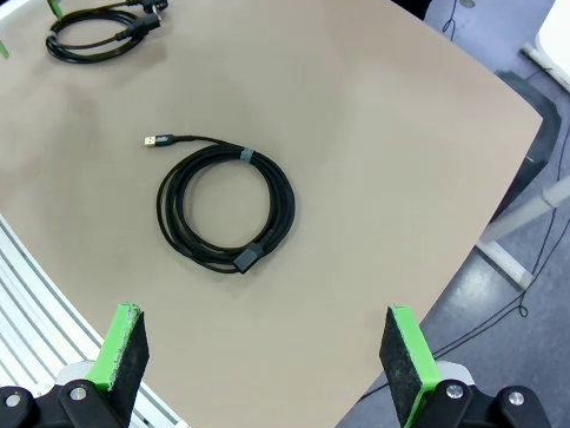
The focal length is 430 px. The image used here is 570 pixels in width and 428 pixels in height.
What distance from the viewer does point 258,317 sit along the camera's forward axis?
0.44m

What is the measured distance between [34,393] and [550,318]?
1562mm

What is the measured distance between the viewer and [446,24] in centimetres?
169.2

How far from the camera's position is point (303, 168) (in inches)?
19.22

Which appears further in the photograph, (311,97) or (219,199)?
(311,97)

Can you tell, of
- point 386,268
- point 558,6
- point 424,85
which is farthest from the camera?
point 558,6

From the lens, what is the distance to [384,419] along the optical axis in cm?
119.9

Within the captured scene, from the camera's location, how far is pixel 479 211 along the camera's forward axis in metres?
0.48

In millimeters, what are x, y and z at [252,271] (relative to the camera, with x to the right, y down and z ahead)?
(-34, 62, 450)

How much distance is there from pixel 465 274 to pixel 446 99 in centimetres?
98.8

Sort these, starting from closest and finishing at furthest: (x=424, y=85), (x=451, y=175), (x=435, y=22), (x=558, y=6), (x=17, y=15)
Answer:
(x=17, y=15), (x=451, y=175), (x=424, y=85), (x=558, y=6), (x=435, y=22)

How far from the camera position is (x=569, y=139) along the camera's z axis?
154.4 cm

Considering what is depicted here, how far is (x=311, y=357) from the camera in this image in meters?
0.43

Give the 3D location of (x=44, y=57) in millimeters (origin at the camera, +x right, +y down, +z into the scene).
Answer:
(-350, -231, 525)

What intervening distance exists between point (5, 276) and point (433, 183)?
64.3 cm

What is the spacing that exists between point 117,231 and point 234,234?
135mm

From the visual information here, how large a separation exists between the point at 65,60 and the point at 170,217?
0.953ft

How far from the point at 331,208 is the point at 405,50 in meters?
0.26

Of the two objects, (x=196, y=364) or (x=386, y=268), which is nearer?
(x=196, y=364)

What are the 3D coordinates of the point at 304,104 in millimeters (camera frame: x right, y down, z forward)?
(25, -135, 513)

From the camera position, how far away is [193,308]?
0.44 meters

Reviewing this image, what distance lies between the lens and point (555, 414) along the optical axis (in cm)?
120.3
